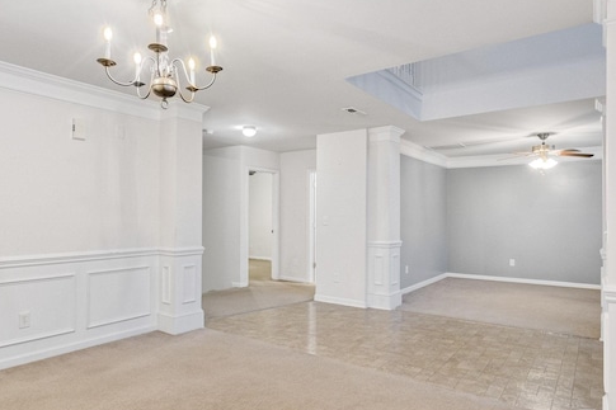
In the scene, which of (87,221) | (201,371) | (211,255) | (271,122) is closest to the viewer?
(201,371)

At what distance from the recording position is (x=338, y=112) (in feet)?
15.4

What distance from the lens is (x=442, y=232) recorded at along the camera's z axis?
27.1 ft

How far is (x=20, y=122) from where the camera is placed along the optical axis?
341 centimetres

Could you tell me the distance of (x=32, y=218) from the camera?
3467mm

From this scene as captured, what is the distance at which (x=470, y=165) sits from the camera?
8.26 meters

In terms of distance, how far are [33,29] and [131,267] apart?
2340mm

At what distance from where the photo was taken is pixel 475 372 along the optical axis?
3285 millimetres

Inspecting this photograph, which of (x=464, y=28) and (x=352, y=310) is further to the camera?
(x=352, y=310)

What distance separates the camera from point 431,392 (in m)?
2.87

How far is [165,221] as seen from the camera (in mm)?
4383

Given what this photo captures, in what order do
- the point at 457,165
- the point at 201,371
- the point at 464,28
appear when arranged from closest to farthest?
the point at 464,28 < the point at 201,371 < the point at 457,165

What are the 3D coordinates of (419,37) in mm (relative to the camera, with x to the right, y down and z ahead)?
(755, -1131, 2804)

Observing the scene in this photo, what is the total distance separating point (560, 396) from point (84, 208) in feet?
13.7

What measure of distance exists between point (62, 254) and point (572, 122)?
588 centimetres

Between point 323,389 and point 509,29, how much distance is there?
2745 mm

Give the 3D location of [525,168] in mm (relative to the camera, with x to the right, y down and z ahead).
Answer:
(4072, -685, 7755)

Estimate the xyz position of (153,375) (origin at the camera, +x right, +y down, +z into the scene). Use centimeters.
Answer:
(-120, 132, 315)

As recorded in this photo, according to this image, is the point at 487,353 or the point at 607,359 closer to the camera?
the point at 607,359

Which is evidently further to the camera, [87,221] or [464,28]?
[87,221]

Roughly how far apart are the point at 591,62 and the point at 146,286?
5.02m

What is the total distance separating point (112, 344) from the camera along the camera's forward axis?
3.89 m

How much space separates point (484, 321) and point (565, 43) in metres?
3.12
